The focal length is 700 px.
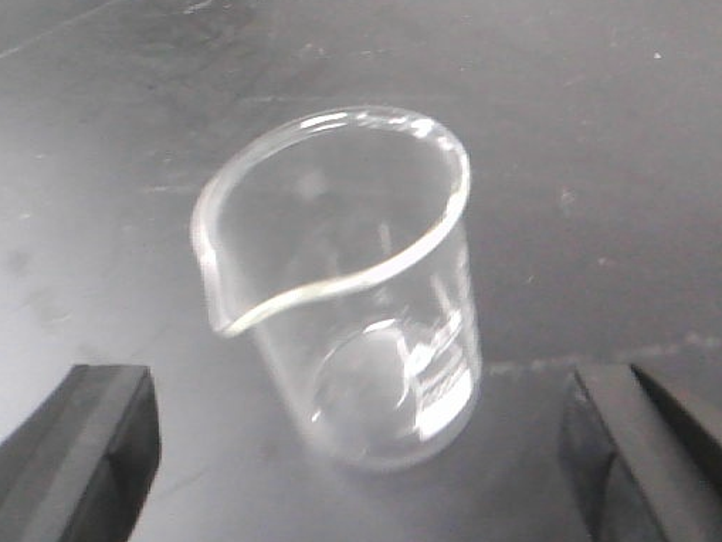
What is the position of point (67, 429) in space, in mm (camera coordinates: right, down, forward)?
(-39, 21, 94)

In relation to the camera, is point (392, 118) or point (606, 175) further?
point (392, 118)

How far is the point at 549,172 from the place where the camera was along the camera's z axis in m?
0.24

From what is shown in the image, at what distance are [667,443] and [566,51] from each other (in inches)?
9.06

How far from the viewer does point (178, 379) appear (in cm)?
20.8

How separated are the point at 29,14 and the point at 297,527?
1.304 feet

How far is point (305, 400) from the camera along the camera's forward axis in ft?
0.63

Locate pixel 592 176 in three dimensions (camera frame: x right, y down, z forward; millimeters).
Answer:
(77, -32, 232)

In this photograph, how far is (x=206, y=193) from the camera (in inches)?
10.48

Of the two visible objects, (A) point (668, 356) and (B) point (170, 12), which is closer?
(A) point (668, 356)

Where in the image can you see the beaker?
(352, 288)

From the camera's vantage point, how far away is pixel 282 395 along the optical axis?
196 mm

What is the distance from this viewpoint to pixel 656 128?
243mm

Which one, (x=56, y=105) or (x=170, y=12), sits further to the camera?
(x=170, y=12)

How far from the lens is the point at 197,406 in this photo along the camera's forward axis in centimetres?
19.9

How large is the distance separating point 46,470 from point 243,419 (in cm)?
10.9

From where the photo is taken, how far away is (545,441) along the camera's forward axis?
172 millimetres
